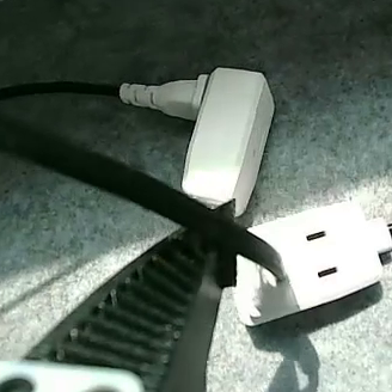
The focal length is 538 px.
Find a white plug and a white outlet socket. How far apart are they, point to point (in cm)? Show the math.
White plug: pixel (227, 136), depth ≈ 18.5 cm
White outlet socket: pixel (316, 256), depth ≈ 18.0 cm
Offset across the image ≈ 5.0 cm
Depth offset = 18.5 - 18.0 = 0.5 cm
Distance = sqrt(offset across the image^2 + depth offset^2) = sqrt(5.0^2 + 0.5^2) = 5.0 cm
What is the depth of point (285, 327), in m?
0.187
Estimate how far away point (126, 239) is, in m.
0.205
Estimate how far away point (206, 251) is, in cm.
11.0
